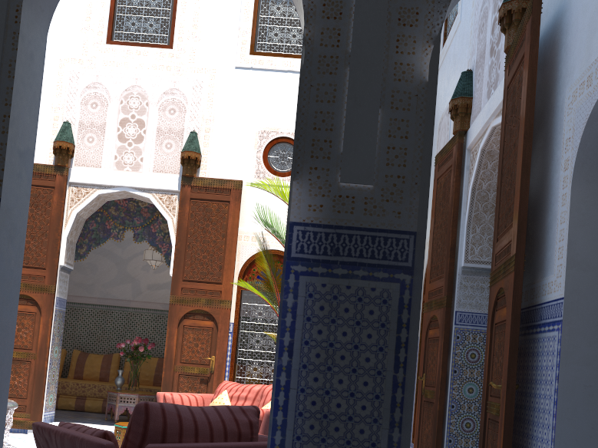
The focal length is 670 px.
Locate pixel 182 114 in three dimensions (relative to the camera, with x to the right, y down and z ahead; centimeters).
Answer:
(-111, -102, 664)

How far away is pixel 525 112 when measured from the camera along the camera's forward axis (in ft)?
9.81

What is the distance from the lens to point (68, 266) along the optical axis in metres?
6.47

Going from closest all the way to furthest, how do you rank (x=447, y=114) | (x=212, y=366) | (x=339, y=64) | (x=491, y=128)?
1. (x=339, y=64)
2. (x=491, y=128)
3. (x=447, y=114)
4. (x=212, y=366)

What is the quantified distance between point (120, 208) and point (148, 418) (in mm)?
4763

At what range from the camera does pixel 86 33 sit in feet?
22.4

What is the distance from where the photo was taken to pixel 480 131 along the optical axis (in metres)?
4.34

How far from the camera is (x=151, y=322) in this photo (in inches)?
335

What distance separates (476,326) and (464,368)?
0.29 m

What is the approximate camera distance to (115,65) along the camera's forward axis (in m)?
6.75

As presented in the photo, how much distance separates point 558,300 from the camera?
2628mm

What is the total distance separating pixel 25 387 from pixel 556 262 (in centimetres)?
506

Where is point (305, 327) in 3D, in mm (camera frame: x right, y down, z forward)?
(15, 250, 1618)

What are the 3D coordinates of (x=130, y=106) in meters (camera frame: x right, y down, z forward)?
(-1.61, -1.11, 6.66)

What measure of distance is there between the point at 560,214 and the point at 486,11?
2.31 meters

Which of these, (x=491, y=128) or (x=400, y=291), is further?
(x=491, y=128)

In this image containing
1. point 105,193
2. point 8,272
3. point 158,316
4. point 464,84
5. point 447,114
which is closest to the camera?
point 8,272

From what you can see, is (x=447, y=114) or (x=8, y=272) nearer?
(x=8, y=272)

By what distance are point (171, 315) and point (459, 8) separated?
140 inches

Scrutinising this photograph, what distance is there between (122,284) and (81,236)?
2044 mm

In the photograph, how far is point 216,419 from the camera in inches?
93.9

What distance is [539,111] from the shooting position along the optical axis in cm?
322
